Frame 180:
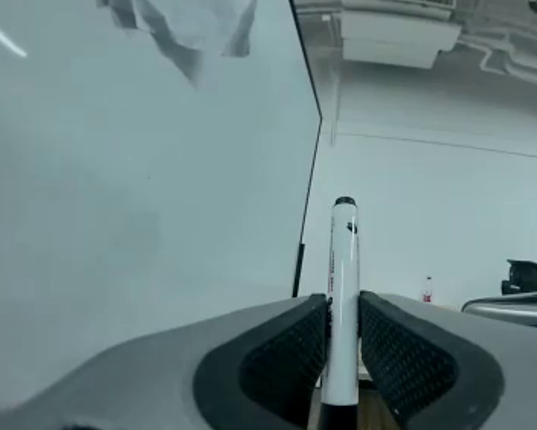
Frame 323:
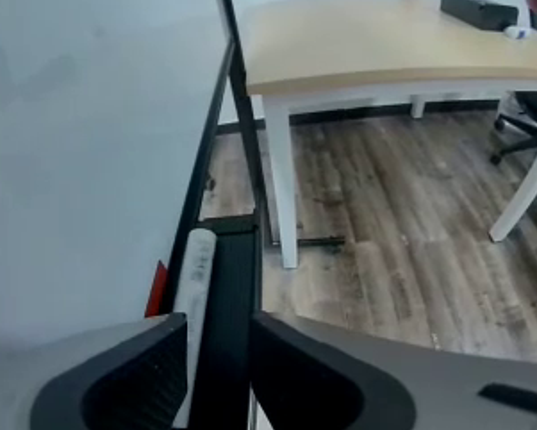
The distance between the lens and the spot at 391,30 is 650 mm.
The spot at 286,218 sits 850 mm from the camera.
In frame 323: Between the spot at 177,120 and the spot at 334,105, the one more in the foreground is the spot at 177,120.
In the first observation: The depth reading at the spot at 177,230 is 313 mm.
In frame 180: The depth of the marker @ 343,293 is 113 mm.
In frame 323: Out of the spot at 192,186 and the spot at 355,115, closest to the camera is the spot at 192,186.
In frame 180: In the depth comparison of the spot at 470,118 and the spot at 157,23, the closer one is the spot at 157,23.
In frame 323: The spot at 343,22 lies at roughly 744 mm from the camera.
